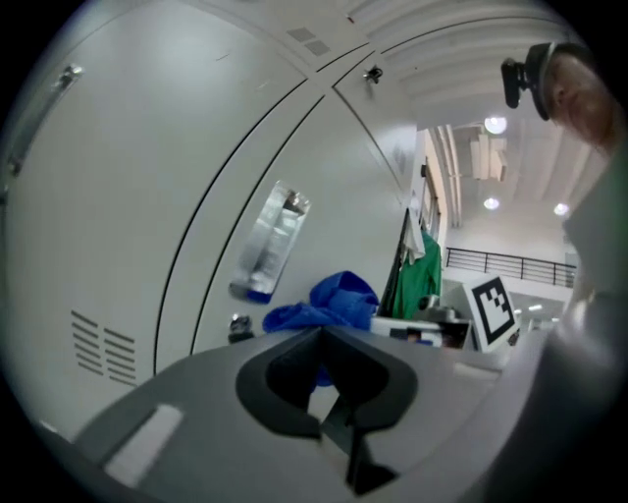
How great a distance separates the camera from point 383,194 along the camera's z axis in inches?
9.55

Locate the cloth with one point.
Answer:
[329, 301]

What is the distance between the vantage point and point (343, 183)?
17.9cm

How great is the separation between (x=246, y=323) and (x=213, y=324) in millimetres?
30

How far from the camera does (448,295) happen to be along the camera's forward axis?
4568 mm

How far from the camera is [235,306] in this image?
0.382ft

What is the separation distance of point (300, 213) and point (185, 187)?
0.335 feet

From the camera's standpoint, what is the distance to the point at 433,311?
4.82 inches

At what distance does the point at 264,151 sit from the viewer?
0.114 m

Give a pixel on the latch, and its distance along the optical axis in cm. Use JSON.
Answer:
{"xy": [271, 242], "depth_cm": 13.1}

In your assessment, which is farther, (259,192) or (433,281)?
(433,281)

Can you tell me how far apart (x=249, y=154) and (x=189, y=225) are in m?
0.075

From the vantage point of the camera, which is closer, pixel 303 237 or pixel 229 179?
pixel 229 179

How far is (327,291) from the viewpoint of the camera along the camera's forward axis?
5.27 inches

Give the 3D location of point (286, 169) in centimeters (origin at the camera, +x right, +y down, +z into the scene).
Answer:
(-2.9, -7.8, 13.0)

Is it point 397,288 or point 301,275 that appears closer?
point 301,275

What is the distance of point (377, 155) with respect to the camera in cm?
22.1

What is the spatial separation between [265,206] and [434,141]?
4640mm

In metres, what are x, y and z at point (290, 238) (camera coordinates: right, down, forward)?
(-0.025, -0.013, 0.143)
